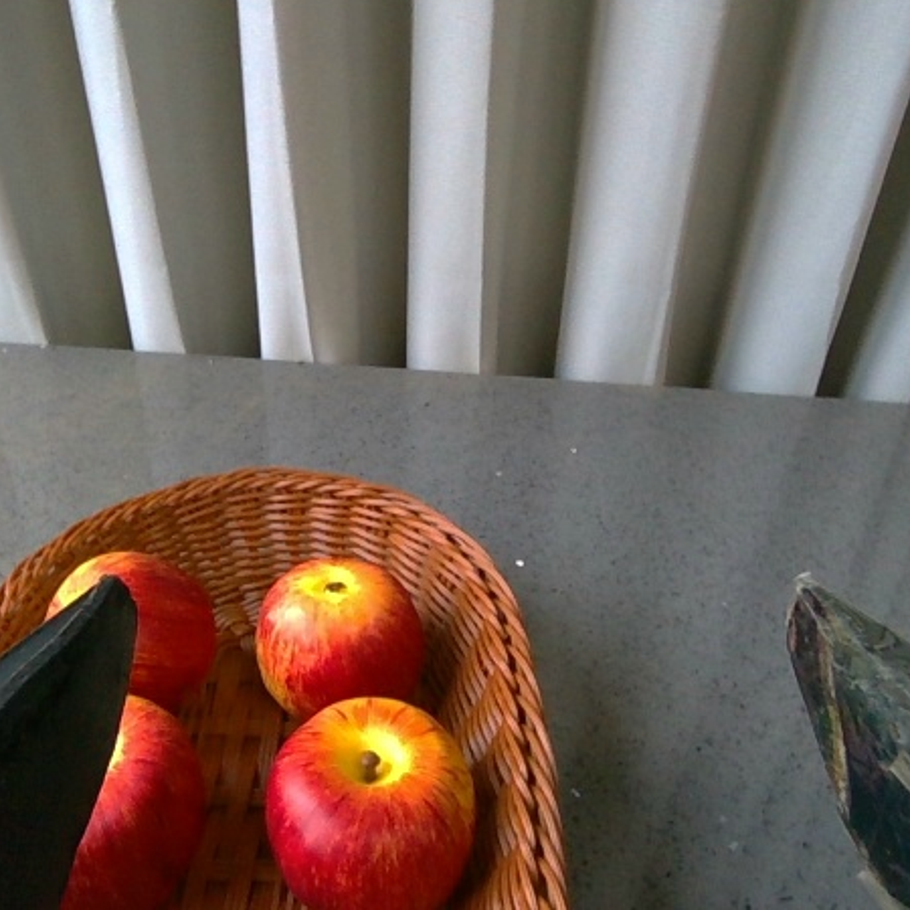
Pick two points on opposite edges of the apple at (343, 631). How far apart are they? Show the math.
Real size ≈ 7.1 cm
Edges: (255, 648), (420, 617)
Apparent size = √((420 − 255)² + (648 − 617)²) = 168 px
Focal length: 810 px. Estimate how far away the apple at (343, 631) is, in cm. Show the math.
Depth = focal length × real size ÷ apparent size = 810 × 7.1 ÷ 168 = 34.2 cm
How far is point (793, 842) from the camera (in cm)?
33.1
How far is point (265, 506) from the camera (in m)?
0.428
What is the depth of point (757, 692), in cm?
39.7
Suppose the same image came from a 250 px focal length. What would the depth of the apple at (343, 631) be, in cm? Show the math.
Depth = focal length × real size ÷ apparent size = 250 × 7.1 ÷ 168 = 10.6 cm
